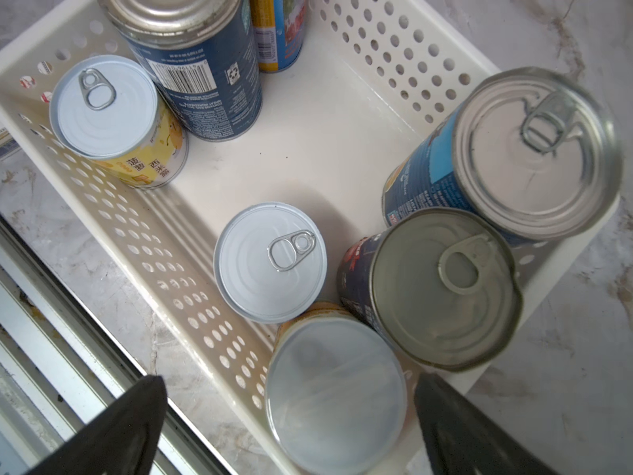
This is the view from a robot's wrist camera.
Along the camera's viewing axis, the spot at <34, 396> is 0.20 m out.
Comparing the spot at <308, 304> and the spot at <94, 431>, the more distant object is the spot at <308, 304>.
The spot at <385, 299> sits 0.13 m from the camera.
Along the camera's viewing axis, the spot at <202, 445> is 0.22 m out.
Taking depth into account, the spot at <202, 445> and the spot at <34, 396> are 0.15 m apart.
The z-distance from the camera to the spot at <252, 130> is 0.25 m.
The spot at <141, 67> appears at a camera distance of 0.18 m.
